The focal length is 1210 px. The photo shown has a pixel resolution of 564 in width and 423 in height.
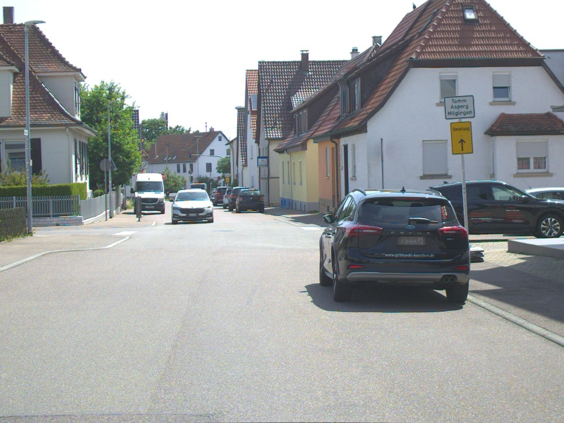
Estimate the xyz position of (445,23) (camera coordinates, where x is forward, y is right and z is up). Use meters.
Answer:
(47.24, 6.40, 7.32)

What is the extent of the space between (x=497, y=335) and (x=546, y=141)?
34880mm

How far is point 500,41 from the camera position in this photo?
4699cm

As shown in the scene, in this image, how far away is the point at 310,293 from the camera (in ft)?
57.8

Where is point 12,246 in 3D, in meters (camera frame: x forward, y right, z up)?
(29.11, -6.47, -0.85)

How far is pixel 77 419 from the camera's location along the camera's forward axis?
26.6 ft

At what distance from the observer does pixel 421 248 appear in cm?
1539

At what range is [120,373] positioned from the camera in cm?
1009

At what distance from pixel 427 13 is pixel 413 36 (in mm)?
1965

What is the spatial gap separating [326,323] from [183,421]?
5806 mm

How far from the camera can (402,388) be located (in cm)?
934

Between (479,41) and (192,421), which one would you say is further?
(479,41)

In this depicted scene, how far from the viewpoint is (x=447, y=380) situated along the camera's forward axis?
32.0 feet

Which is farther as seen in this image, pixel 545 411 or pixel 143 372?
pixel 143 372

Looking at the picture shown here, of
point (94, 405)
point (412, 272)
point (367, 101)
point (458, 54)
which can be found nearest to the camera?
point (94, 405)

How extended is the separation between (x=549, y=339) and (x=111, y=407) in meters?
5.64

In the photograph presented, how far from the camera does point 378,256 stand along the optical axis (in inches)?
604

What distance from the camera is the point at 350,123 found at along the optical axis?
176ft

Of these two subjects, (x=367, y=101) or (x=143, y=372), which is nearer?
(x=143, y=372)

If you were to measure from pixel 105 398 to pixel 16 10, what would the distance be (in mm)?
54954

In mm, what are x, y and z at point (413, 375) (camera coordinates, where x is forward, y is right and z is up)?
(10042, 1094, -1355)

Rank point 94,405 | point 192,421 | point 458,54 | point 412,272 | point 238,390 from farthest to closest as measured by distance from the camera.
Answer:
1. point 458,54
2. point 412,272
3. point 238,390
4. point 94,405
5. point 192,421

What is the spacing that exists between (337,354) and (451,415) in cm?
309
